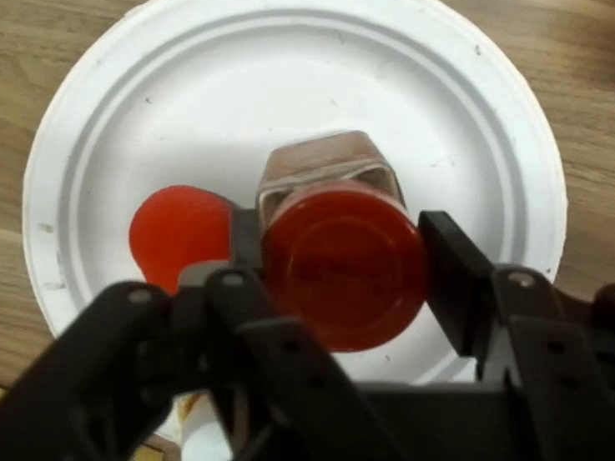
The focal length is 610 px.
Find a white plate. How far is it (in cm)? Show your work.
Pixel: (277, 55)
Opposite edges: (28, 164), (539, 106)
Apparent span = sqrt((539 - 28)^2 + (164 - 106)^2) = 514 px
Actual span: about 19.9 cm
Distance from the camera = focal length * actual span / apparent span = 610 * 19.9 / 514 = 23.6 cm
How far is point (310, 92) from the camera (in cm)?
25.2
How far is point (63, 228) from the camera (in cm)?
25.3
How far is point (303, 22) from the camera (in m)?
0.23
